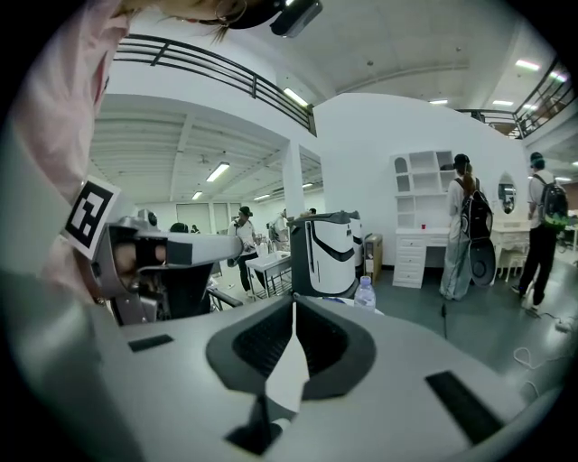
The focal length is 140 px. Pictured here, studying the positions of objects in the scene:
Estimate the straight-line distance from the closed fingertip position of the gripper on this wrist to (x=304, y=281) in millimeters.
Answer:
1454

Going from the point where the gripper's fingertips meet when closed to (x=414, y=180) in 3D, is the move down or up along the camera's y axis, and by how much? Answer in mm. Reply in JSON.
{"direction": "up", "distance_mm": 731}

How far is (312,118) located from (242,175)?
7.862ft

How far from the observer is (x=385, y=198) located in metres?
1.903

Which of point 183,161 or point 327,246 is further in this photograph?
point 183,161

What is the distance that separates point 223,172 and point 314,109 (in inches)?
111.39

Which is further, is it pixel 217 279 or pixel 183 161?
pixel 217 279

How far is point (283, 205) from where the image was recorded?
543.5 cm

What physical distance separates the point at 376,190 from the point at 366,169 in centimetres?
41.0

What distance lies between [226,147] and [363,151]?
251.1 centimetres

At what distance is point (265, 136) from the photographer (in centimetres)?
177.3

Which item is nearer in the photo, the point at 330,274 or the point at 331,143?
the point at 330,274

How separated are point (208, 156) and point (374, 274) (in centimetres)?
363.7

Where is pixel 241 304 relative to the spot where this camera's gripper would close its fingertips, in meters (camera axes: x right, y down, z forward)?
(-0.268, 0.335, 0.509)

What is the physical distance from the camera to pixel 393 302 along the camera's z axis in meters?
1.209

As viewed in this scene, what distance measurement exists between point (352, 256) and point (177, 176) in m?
4.232

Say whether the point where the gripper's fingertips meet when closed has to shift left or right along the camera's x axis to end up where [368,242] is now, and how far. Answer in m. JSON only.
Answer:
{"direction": "right", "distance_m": 0.947}

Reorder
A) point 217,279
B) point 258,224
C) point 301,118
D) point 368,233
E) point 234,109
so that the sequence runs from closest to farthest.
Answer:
point 234,109 < point 368,233 < point 301,118 < point 217,279 < point 258,224

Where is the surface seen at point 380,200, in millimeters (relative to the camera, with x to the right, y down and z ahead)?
(1377, -456, 1956)

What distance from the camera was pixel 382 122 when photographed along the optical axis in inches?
66.58

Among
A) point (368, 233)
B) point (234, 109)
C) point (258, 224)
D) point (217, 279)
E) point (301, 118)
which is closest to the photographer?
point (234, 109)

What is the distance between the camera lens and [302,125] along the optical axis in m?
2.461

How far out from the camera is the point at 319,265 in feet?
4.325

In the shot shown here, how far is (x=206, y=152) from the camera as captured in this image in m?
2.158

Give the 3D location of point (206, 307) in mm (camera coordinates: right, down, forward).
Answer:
(-561, 495, 696)

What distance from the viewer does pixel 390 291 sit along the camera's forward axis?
142.3 cm

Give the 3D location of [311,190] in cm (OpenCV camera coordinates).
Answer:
(64.1, -154.0, 532.4)
